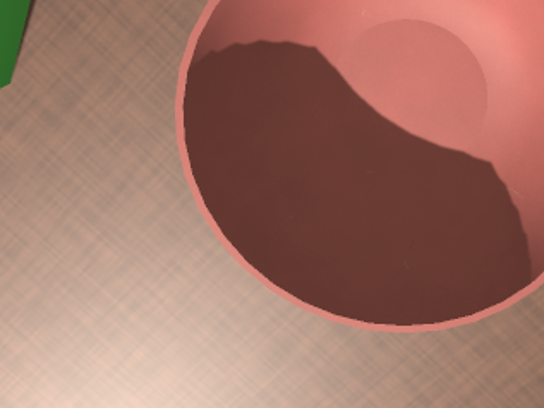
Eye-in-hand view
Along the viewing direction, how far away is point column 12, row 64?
That's 448 millimeters.
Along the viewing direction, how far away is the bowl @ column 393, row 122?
That's 414 millimeters.
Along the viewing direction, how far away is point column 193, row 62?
That's 372 millimeters.
